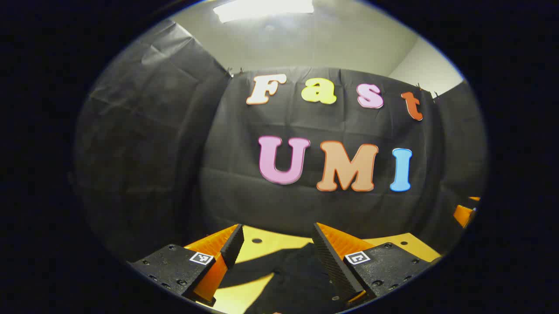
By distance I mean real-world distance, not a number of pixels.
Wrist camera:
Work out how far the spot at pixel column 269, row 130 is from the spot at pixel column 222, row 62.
Approximately 1189 mm
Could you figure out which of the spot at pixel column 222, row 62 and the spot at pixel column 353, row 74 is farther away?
The spot at pixel column 222, row 62
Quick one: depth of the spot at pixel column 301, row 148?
Approximately 750 mm
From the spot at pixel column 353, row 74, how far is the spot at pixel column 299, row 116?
Approximately 573 mm
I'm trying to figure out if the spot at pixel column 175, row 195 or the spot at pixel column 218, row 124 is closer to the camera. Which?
The spot at pixel column 175, row 195
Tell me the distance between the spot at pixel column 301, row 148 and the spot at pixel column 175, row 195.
Approximately 789 mm
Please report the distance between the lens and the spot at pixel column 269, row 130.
Approximately 831 mm
